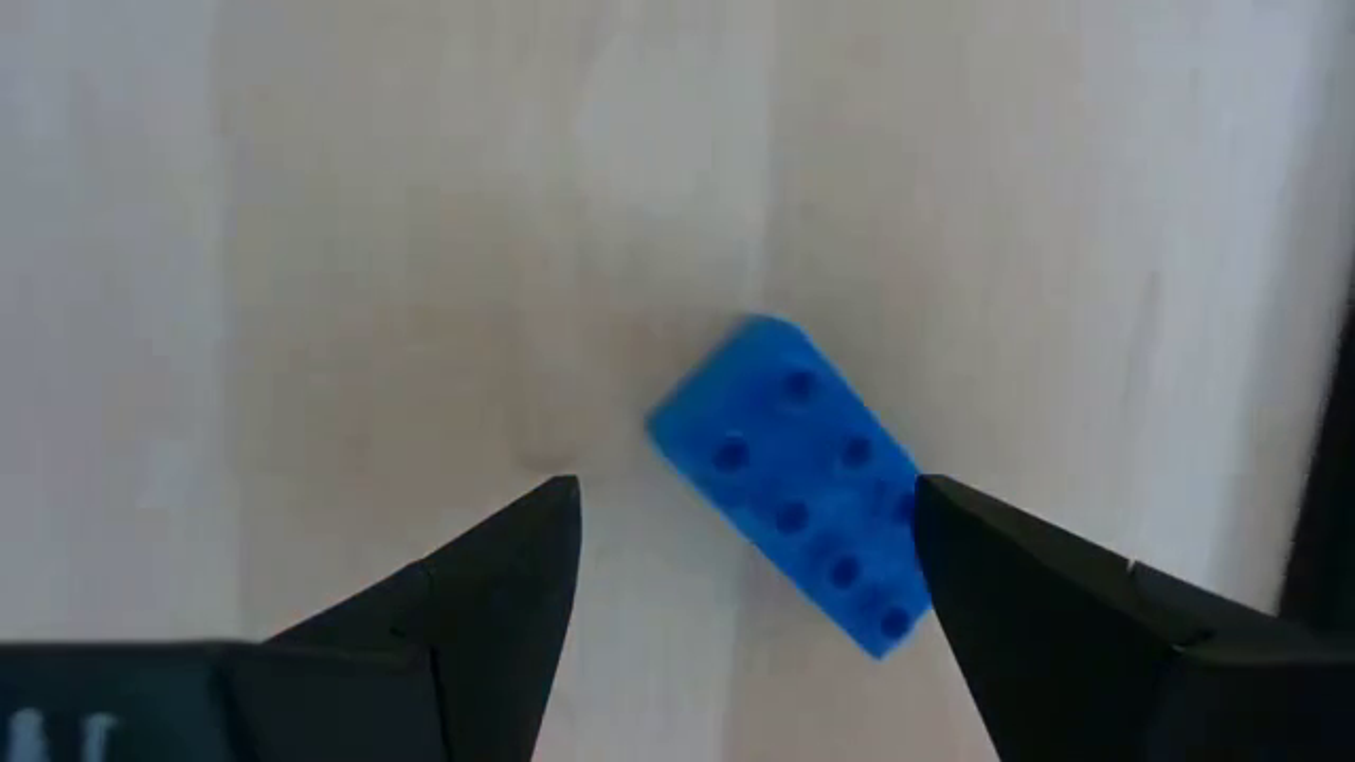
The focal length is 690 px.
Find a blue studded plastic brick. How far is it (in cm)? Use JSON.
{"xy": [765, 426], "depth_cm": 11.8}
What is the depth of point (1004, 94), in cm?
14.0
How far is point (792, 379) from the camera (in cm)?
11.7
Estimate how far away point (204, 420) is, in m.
0.114
